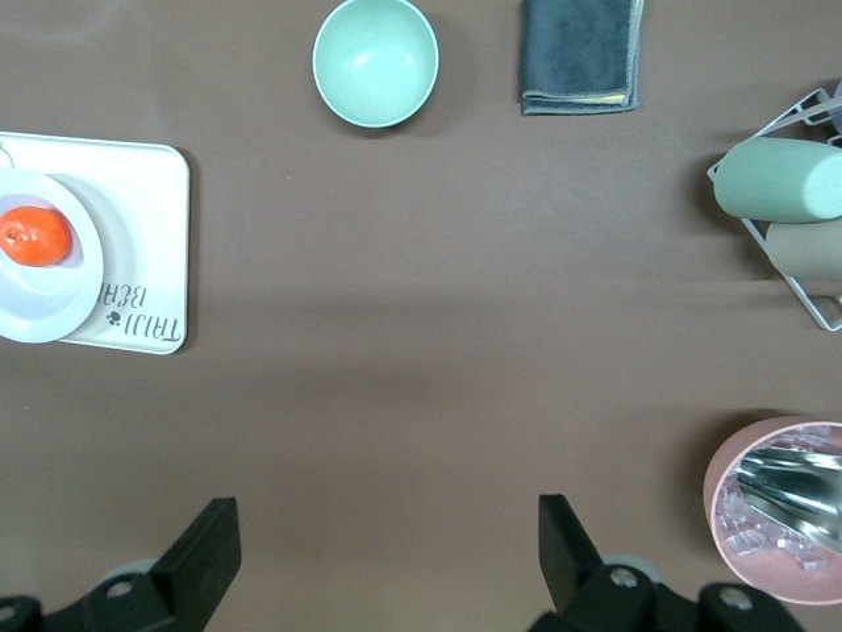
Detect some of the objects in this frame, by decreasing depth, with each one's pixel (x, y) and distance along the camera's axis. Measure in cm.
white plate: [37, 304], 68.4 cm
white rectangular tray: [136, 196], 64.4 cm
orange tomato: [32, 236], 60.7 cm
mint green bowl: [375, 62], 58.0 cm
clear ice cube: [750, 541], 56.5 cm
folded blue towel: [578, 55], 54.9 cm
clear ice cube: [816, 558], 54.8 cm
metal ice scoop: [799, 490], 53.8 cm
mint green cup: [788, 181], 42.5 cm

